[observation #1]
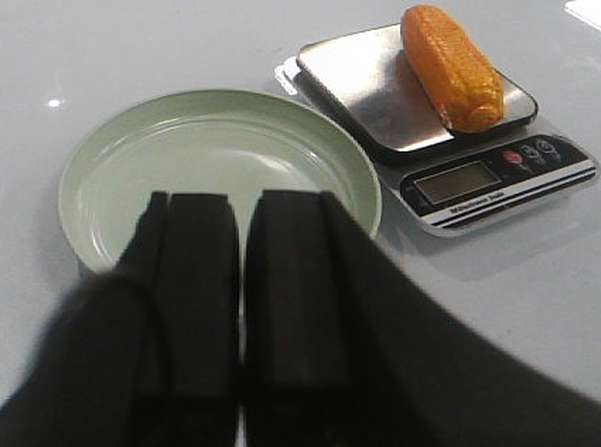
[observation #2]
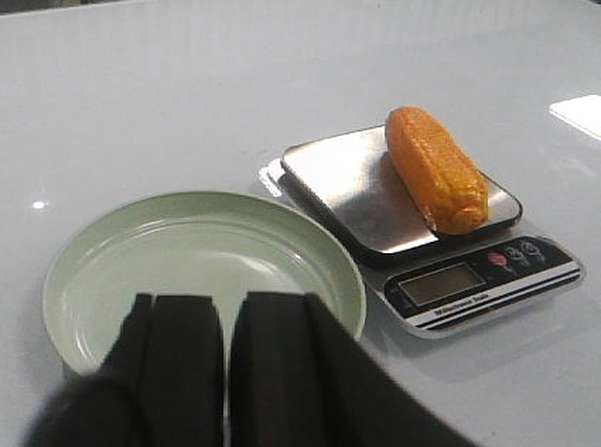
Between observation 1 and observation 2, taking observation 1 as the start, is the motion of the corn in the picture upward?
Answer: no
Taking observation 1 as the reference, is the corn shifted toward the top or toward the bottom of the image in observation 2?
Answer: toward the bottom
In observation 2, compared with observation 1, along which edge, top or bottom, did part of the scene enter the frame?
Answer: top
